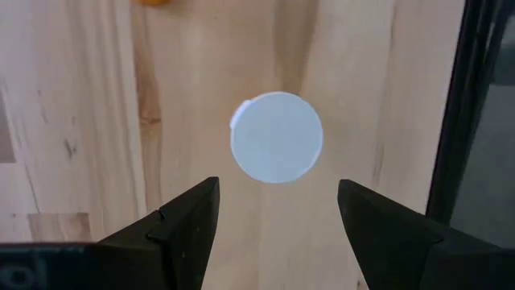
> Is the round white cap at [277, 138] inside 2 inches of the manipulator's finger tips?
yes
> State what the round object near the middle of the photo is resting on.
The round white object is resting on a wooden surface.
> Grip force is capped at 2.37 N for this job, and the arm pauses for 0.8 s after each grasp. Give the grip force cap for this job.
The grip force is capped at 2.37 N.
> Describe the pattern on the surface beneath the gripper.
Wood grain with knots
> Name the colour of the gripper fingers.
Black
